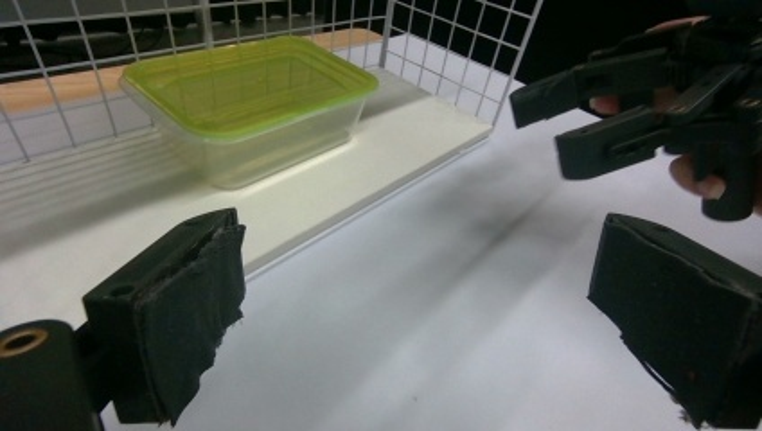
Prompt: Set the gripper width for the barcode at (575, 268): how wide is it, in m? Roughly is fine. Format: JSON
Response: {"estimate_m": null}

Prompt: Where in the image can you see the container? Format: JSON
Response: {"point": [248, 99]}

